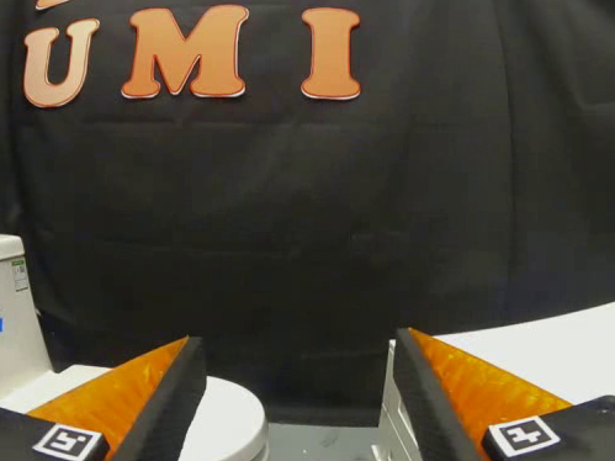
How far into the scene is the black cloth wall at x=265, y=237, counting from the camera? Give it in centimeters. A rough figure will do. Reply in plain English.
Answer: Measured from the camera, the black cloth wall at x=265, y=237 is 111 cm away.
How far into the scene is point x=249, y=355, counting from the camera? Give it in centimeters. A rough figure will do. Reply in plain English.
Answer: Measured from the camera, point x=249, y=355 is 115 cm away.
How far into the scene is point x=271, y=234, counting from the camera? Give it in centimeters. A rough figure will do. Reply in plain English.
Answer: Measured from the camera, point x=271, y=234 is 111 cm away.
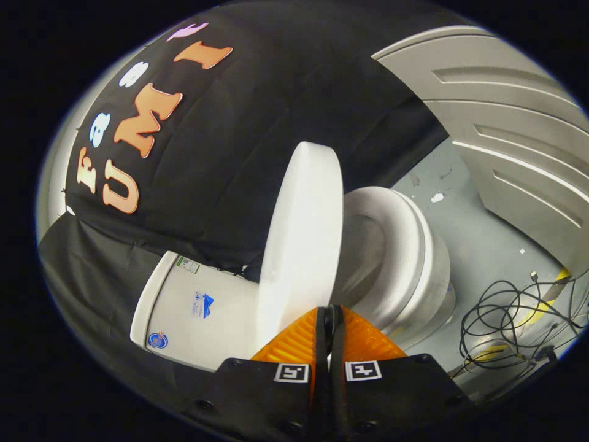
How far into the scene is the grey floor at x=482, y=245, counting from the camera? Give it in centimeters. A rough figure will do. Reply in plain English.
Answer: Measured from the camera, the grey floor at x=482, y=245 is 30 cm away.
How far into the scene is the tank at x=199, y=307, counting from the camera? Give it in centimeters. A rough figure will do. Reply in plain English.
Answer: Measured from the camera, the tank at x=199, y=307 is 40 cm away.
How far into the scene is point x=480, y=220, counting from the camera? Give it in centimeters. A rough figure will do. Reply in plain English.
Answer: Measured from the camera, point x=480, y=220 is 33 cm away.
